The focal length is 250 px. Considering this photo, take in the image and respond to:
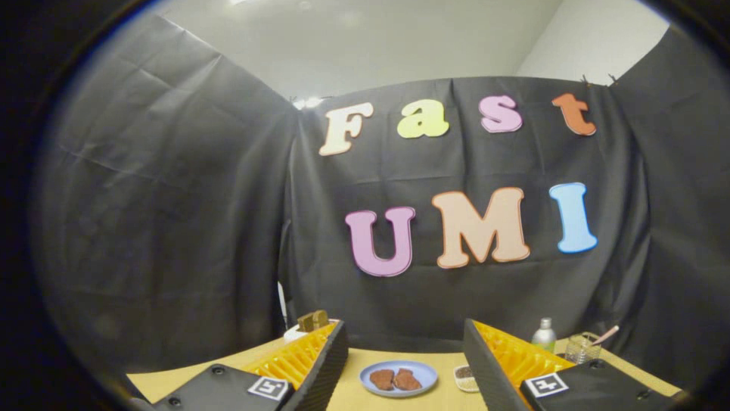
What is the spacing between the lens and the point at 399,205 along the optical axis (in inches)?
37.25

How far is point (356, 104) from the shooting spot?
1.186 m

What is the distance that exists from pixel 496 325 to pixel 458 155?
74.5 cm

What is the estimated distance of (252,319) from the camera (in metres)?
0.867

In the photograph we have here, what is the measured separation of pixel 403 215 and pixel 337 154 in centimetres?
48.7

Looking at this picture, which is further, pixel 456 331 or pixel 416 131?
pixel 416 131

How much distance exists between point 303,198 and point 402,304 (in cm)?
72.4

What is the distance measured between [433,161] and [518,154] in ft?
1.092

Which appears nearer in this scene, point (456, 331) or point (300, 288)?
point (456, 331)

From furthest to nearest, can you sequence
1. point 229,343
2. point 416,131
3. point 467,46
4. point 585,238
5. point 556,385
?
point 467,46 > point 416,131 > point 229,343 > point 585,238 > point 556,385

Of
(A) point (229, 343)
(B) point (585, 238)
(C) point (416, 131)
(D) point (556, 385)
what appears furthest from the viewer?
(C) point (416, 131)

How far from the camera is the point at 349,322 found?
95.2cm

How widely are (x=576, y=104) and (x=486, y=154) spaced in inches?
22.19

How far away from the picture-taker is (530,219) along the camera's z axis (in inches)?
28.06

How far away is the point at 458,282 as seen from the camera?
0.784m

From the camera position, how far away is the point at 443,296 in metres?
0.798

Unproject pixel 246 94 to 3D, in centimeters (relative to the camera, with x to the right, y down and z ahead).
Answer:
(-62.2, -64.6, 102.7)

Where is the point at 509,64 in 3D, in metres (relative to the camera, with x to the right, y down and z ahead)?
(1.275, -1.627, 1.712)

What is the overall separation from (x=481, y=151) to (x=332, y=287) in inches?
35.04

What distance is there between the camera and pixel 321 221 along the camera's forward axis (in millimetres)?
1114

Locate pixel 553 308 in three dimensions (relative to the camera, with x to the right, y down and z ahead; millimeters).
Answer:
(634, 401, 595)

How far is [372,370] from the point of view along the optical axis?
53.0 centimetres

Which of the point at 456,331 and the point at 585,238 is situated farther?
the point at 456,331
